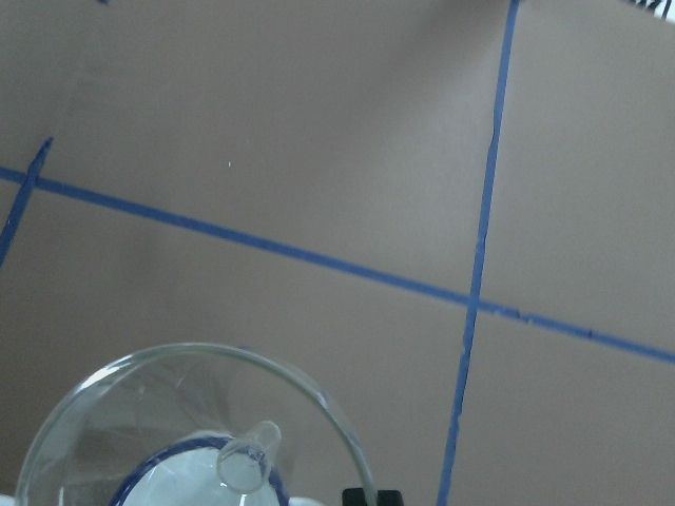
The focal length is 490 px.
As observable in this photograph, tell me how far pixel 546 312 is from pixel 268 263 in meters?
0.289

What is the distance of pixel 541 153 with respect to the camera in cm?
53.9

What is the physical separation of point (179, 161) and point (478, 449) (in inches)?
15.07

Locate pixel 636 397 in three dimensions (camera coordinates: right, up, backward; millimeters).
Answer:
(311, -148, -510)

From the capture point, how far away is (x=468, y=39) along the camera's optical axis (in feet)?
1.827

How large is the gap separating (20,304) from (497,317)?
0.424 metres

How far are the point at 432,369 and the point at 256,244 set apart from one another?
0.205 metres

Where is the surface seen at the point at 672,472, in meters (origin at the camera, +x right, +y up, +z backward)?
(0.341, -0.221, -0.496)

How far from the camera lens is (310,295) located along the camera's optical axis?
17.99 inches

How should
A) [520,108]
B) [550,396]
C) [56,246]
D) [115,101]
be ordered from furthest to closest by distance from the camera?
[520,108]
[550,396]
[115,101]
[56,246]

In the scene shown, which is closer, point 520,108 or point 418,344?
point 418,344

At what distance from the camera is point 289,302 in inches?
17.70

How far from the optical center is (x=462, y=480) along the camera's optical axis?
44.5 centimetres

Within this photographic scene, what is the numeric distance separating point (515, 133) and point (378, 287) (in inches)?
9.24

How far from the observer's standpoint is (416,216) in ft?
1.615

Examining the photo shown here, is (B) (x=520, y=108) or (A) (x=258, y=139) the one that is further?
(B) (x=520, y=108)

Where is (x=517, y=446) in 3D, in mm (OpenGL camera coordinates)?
(171, -182, -468)

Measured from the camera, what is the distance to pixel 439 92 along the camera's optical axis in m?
0.527

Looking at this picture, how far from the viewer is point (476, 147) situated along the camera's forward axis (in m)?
0.521

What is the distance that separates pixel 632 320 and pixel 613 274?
5.3cm

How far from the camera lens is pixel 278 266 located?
454mm

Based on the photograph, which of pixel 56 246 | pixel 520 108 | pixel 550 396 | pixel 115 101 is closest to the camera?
pixel 56 246

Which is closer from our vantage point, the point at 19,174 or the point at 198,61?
the point at 19,174
